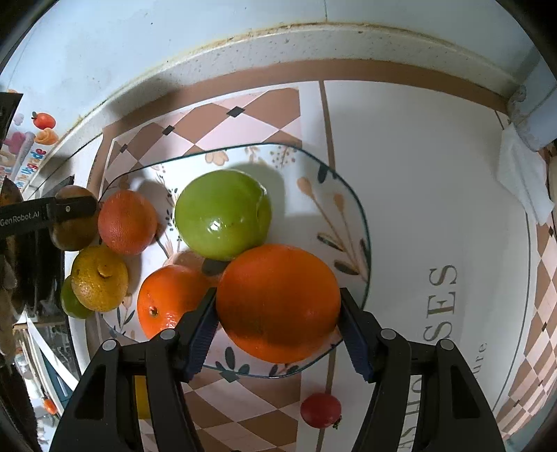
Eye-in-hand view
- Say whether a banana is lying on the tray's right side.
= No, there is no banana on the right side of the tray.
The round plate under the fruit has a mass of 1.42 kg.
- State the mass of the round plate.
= The round plate has a mass of 1.42 kg.
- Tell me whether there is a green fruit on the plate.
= Yes, there is a green fruit on the plate.
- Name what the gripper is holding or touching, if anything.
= A large orange fruit
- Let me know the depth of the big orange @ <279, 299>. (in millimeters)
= 81
